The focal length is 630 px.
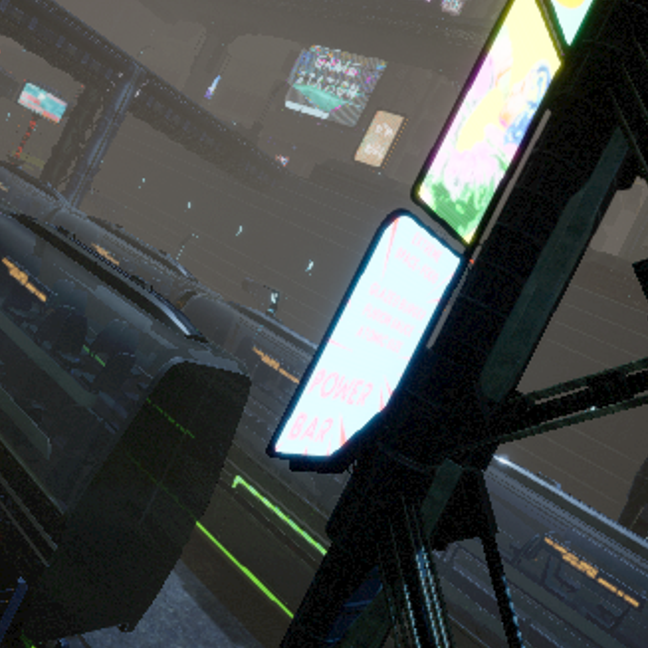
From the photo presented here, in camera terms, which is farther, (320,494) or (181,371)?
(320,494)

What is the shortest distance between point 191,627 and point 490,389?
11856 millimetres

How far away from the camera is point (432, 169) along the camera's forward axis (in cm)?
302

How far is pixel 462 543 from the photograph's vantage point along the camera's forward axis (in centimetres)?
1298

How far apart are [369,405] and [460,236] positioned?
1.06 metres

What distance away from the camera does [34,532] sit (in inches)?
365

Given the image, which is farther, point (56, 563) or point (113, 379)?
point (113, 379)

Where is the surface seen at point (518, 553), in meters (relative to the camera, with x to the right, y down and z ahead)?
(3.77, 4.45, 12.65)

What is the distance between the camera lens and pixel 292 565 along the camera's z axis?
14.7m

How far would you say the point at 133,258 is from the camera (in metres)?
47.4

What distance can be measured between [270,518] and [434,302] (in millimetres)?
12631

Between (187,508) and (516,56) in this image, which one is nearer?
(516,56)

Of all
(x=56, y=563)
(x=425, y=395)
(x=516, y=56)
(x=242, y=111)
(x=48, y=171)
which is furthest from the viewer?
(x=242, y=111)

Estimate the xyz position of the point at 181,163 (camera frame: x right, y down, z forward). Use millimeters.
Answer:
(-10671, -12030, 46586)

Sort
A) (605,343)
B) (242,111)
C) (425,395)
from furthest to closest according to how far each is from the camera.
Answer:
(242,111)
(605,343)
(425,395)

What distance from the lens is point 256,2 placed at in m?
47.5

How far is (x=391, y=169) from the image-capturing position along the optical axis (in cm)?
5062

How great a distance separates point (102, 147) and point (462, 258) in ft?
101

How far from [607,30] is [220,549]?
16316 mm

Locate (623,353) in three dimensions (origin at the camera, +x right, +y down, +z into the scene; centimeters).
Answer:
(1322, 126, 2827)

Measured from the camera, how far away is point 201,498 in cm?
1102

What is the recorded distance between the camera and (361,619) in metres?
4.19

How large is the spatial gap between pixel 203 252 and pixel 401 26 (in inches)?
777
